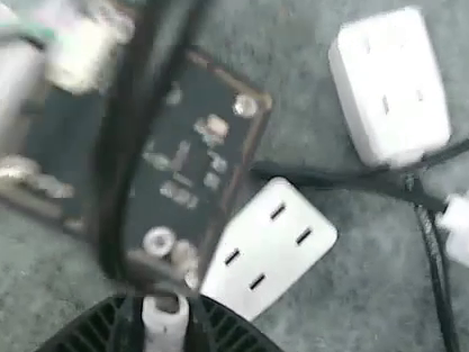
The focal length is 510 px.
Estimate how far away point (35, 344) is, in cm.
19.5
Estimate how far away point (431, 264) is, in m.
0.19
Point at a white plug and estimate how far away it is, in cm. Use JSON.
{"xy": [382, 61], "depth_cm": 17.6}
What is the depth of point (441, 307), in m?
0.19
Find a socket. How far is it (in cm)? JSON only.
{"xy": [277, 236], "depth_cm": 17.0}
